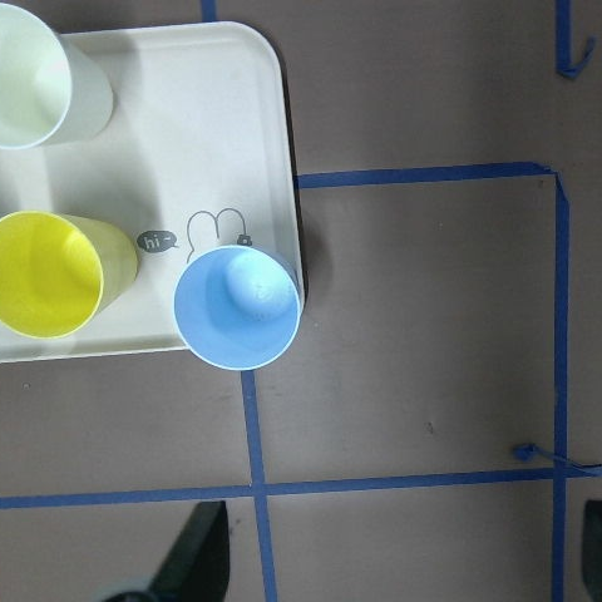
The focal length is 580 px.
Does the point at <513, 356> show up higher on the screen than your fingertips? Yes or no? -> yes
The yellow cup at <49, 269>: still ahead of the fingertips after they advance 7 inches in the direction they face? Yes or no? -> yes
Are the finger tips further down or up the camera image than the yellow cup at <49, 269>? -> down
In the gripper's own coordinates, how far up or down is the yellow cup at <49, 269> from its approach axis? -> 2.1 inches up
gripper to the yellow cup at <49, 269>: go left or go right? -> left
